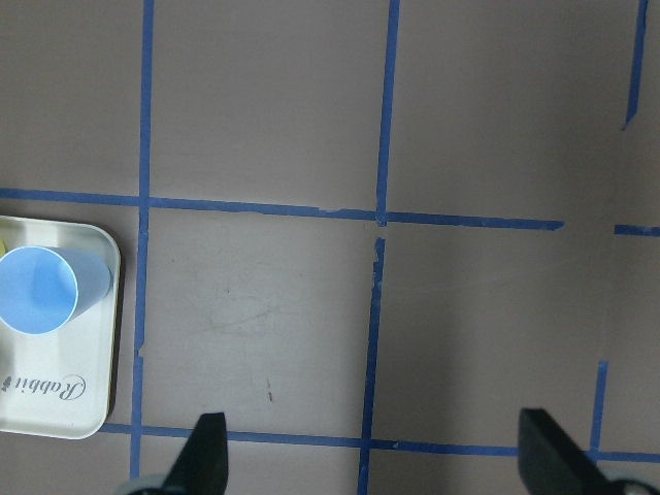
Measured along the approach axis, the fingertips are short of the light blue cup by 30.9 cm.
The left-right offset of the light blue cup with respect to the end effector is 29.2 cm to the left.
